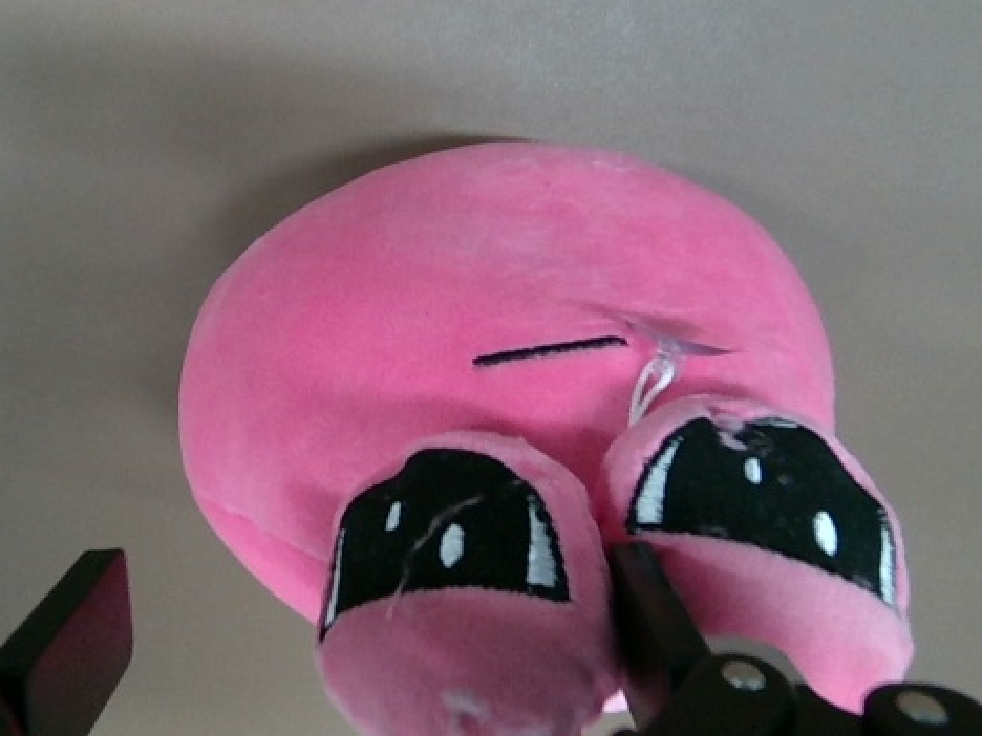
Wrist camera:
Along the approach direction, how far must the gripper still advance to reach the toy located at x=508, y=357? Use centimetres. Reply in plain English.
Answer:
Counting only the direction the gripper points, the toy located at x=508, y=357 is ahead of the jaw tips by 1.5cm.
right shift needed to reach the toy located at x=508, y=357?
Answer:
Yes.
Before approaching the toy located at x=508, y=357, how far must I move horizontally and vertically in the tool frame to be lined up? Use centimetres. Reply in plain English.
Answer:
Aligning the claw with the toy located at x=508, y=357 in the gripper's own frame takes 3.0cm right and 3.8cm up.
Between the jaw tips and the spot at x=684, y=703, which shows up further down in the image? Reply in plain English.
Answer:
The spot at x=684, y=703 is further down in the image.
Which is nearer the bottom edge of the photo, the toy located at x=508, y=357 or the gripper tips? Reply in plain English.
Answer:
The gripper tips are nearer the bottom of the photo than the toy located at x=508, y=357.
